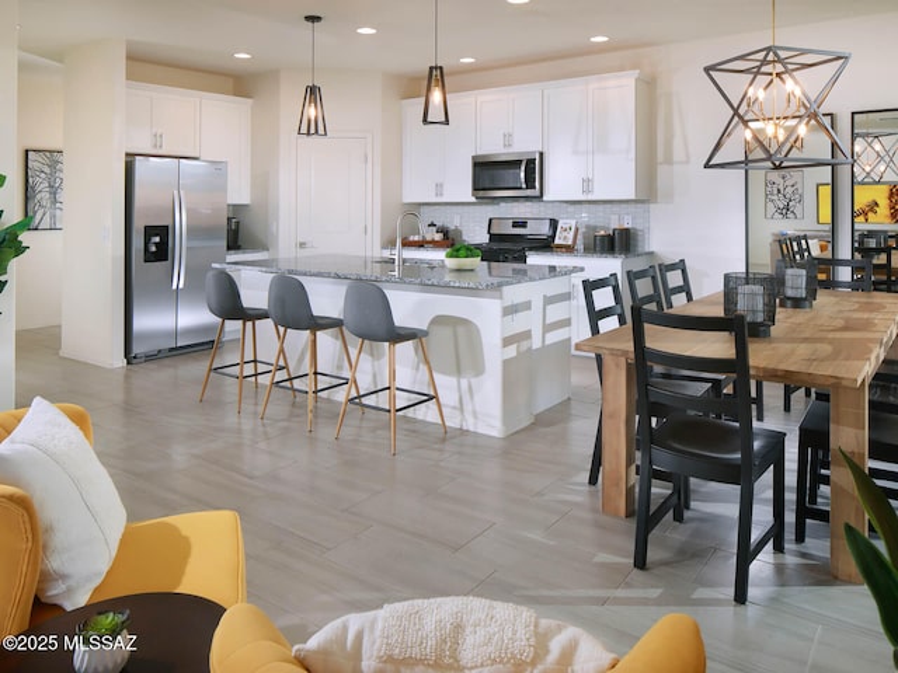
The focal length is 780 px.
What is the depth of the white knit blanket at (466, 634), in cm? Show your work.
Endpoints: (377, 634), (535, 634)
True size: about 17.5 cm
Size in pixels = 535 - 377 = 158 px
Depth = focal length * true size / size in pixels = 780 * 17.5 / 158 = 86.4 cm
